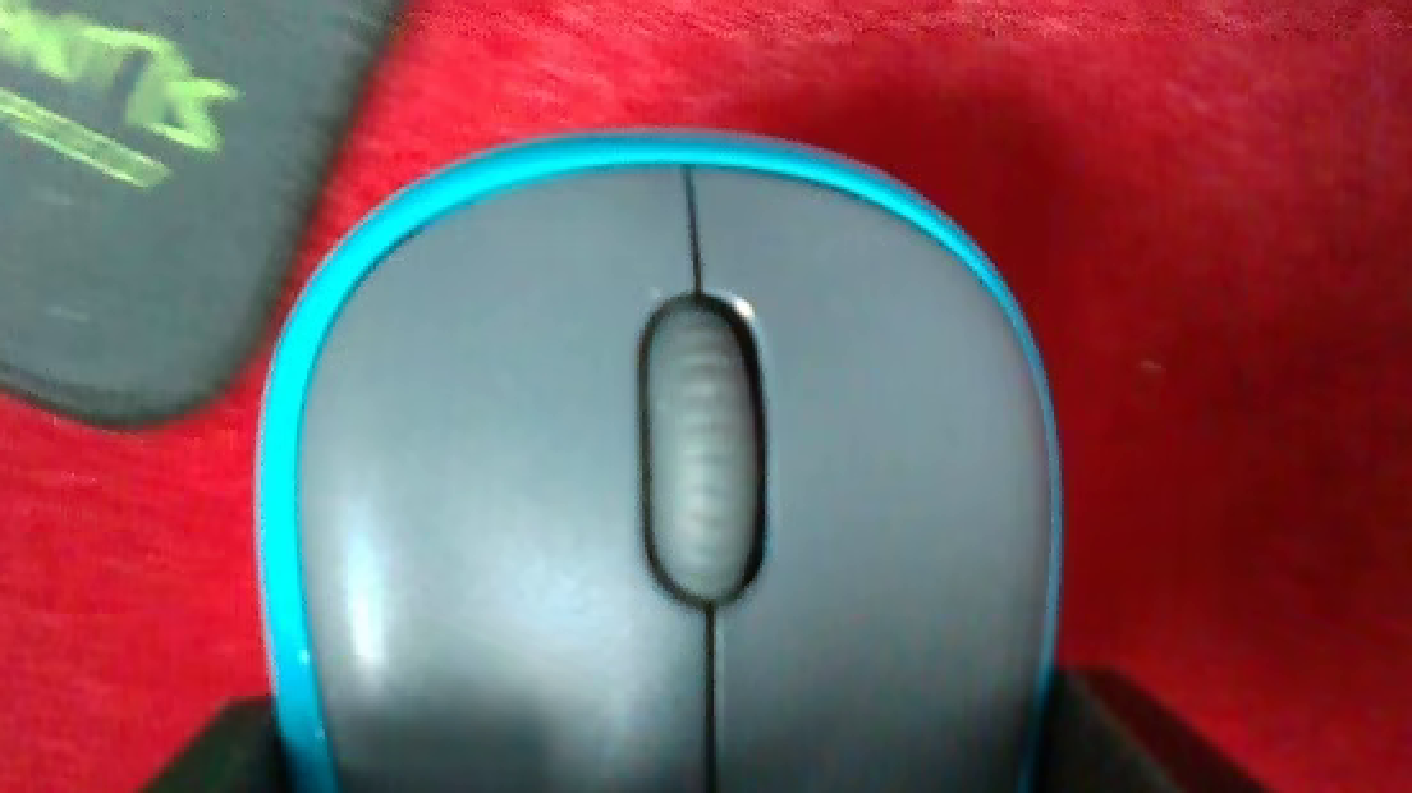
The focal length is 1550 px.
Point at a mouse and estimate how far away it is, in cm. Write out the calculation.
Pixel: (658, 448)
Endpoints: (259, 576), (1057, 576)
Size in the image = 1057 - 259 = 798 px
Physical size ≈ 5.1 cm
Distance from the camera = focal length × physical size / size in the image = 1550 × 5.1 / 798 = 9.9 cm
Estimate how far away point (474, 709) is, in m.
0.09
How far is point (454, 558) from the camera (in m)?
0.09
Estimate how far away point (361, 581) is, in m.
0.09
